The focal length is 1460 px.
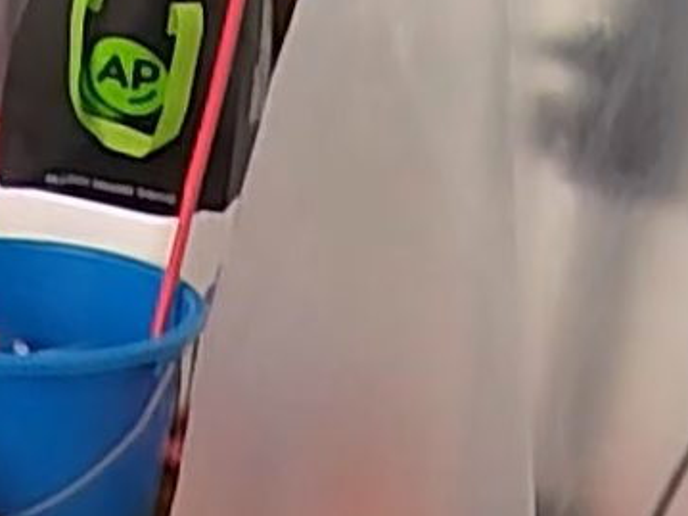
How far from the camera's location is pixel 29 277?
119.4 centimetres

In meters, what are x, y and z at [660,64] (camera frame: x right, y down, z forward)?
(0.096, -0.059, 0.455)

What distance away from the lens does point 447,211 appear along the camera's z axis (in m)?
1.112

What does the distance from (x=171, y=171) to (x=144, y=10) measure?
13.6 centimetres

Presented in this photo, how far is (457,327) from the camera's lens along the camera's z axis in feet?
3.798

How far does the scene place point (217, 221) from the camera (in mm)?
1262

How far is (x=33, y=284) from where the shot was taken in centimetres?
118.6

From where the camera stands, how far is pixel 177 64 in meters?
1.189

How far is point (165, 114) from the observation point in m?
1.204

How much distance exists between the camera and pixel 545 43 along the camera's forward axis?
1.809 ft

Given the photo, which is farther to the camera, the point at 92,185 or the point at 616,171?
the point at 92,185

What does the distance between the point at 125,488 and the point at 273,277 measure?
9.19 inches

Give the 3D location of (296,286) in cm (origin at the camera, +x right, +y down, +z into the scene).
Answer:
(-4.2, 2.5, 125.9)

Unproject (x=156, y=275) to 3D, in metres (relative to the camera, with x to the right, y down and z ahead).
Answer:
(-0.151, 0.014, 1.161)

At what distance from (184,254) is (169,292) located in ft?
0.438

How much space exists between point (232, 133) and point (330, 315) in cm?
17.6

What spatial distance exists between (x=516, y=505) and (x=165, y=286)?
0.332 metres

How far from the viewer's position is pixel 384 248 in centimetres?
118.8

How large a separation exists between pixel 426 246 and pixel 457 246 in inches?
1.46
